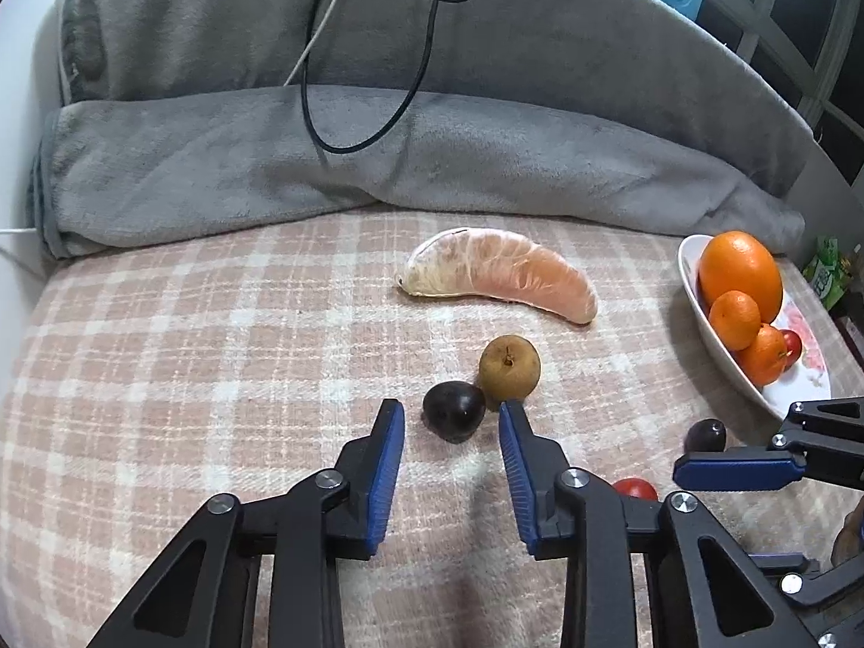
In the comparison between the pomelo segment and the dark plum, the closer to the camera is the dark plum.
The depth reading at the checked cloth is 13.4 centimeters.
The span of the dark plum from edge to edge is 2.4 centimeters.
